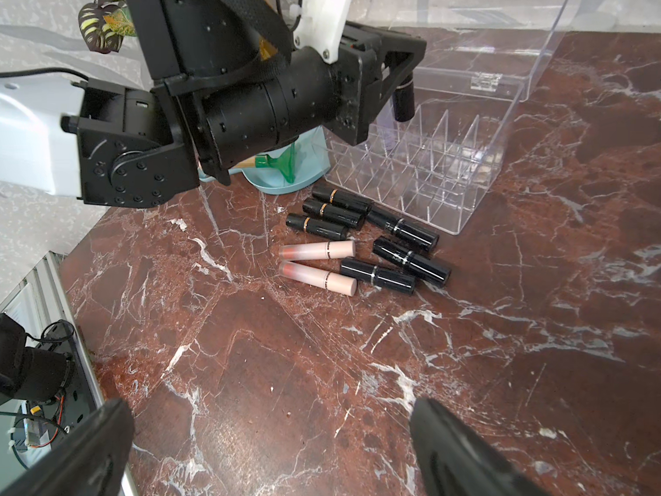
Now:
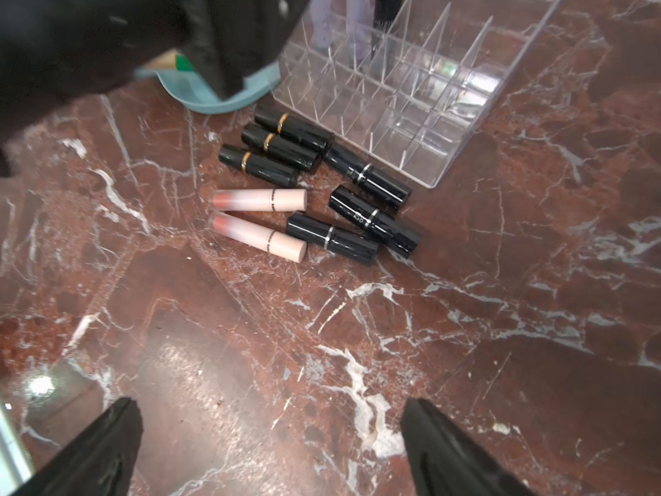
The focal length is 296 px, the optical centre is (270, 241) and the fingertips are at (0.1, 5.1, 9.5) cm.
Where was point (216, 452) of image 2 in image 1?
[286, 458]
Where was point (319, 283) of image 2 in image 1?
[369, 312]
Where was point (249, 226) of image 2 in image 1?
[310, 270]
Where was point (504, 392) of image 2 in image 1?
[544, 399]
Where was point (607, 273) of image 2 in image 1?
[622, 292]
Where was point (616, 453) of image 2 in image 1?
out of view
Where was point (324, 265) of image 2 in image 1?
[372, 298]
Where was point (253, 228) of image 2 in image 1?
[313, 271]
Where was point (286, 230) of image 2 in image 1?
[339, 271]
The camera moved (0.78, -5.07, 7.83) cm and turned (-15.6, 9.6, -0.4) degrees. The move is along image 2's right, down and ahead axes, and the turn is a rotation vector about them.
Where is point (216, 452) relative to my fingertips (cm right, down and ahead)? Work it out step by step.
Same point in image 1: (286, 458)
Lens distortion: small
With the camera's turn undone = (286, 458) rotated by (15.6, -9.6, 0.4) degrees = (236, 353)
Parallax in y = 353 - 452 = -99 px
Pixels from centre = 353 - 241 = 112 px
Depth = (focal length * move down - pixels from centre * move ahead) / parallax = (296 * (-5.07) - 112 * 7.83) / (-99) = (-1500.72 - 876.96) / (-99) = -2377.68 / (-99) = 24.0 cm
Right of the camera ≈ -4.4 cm
Down from the camera ≈ 15.9 cm
From the fingertips = (right, down, depth) - fingertips = (-4.4, 15.9, 24.0) - (0.1, 5.1, 9.5) = (-4.5, 10.8, 14.5) cm
Is that point where the fingertips would close? no
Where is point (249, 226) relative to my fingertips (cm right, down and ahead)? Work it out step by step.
Same point in image 1: (310, 270)
Lens distortion: small, but non-square pixels can throw off triangulation
Depth ≈ 26.3 cm
Right of the camera = (x - centre x) * depth / focal length = (249 - 270) * 26.3 / 296 = -1.9 cm
Down from the camera = (y - centre y) * depth / focal length = (226 - 241) * 26.3 / 296 = -1.3 cm
From the fingertips = (right, down, depth) - fingertips = (-1.9, -1.3, 26.3) - (0.1, 5.1, 9.5) = (-2.0, -6.4, 16.8) cm
Is that point where the fingertips would close? no
